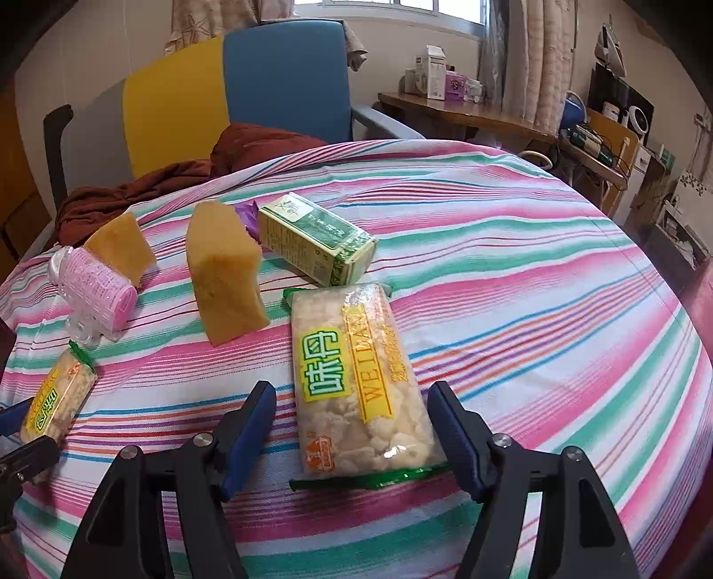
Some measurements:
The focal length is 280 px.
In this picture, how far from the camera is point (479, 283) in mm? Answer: 166
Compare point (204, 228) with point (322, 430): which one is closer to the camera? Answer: point (322, 430)
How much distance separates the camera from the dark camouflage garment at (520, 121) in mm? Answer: Dark camouflage garment not visible
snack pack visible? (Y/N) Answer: Y
